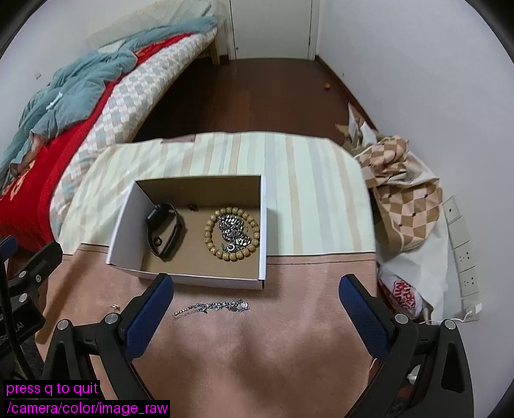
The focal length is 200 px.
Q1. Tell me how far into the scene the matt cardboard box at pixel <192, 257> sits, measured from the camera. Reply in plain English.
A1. Roughly 25.1 cm from the viewpoint.

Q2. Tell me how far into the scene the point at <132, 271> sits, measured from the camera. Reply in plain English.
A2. Estimated at 19.4 cm.

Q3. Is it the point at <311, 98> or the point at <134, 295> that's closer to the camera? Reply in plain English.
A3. The point at <134, 295>.

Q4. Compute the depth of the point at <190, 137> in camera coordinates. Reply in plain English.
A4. Its depth is about 37.2 cm.

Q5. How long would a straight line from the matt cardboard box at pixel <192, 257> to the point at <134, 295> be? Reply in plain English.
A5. Just about 10.4 cm.

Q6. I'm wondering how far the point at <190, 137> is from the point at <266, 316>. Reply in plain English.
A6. Just about 34.5 cm.

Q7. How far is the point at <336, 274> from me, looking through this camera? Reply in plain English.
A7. Maybe 23.4 cm.

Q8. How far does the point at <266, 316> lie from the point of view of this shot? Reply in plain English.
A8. Roughly 21.4 cm from the viewpoint.

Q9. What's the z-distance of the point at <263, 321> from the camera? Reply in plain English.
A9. 21.0 cm, roughly.

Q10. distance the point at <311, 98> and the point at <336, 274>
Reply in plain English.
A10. About 135.1 cm.

